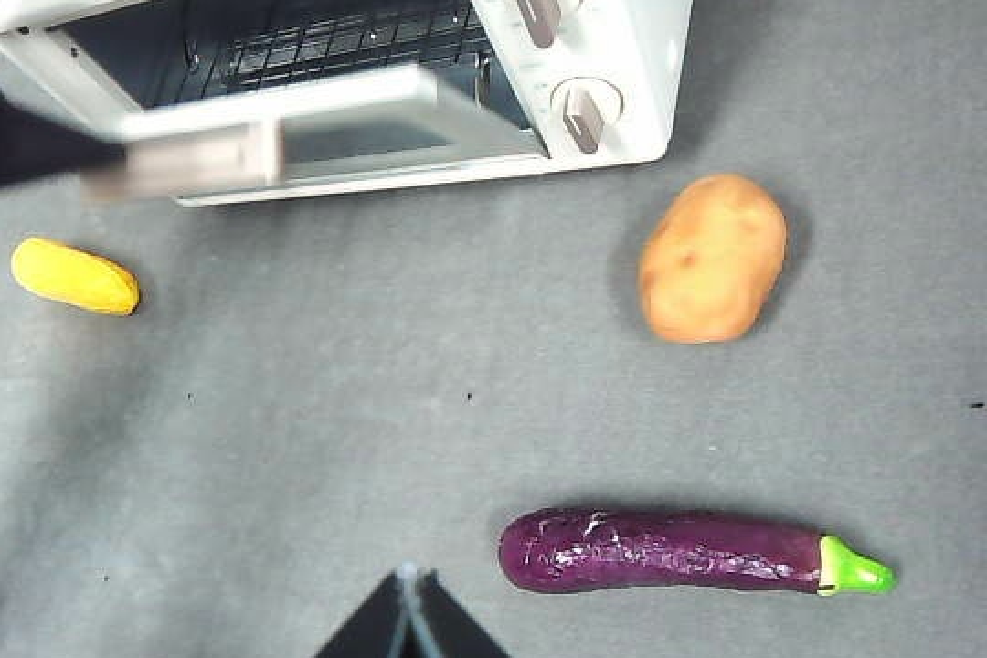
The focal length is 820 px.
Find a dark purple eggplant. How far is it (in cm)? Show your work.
Location: (558, 549)
Edge pixels: (499, 549), (858, 553)
Apparent size = √((858 − 499)² + (553 − 549)²) = 359 px
Physical size ≈ 15.8 cm
Distance = focal length × physical size / apparent size = 820 × 15.8 / 359 = 36.1 cm
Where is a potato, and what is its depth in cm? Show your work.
Location: (713, 256)
Edge pixels: (669, 339), (753, 183)
Apparent size = √((753 − 669)² + (339 − 183)²) = 177 px
Physical size ≈ 8.7 cm
Distance = focal length × physical size / apparent size = 820 × 8.7 / 177 = 40.3 cm
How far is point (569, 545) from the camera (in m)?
0.388
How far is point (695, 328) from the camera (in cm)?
40.3
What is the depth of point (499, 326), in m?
0.498
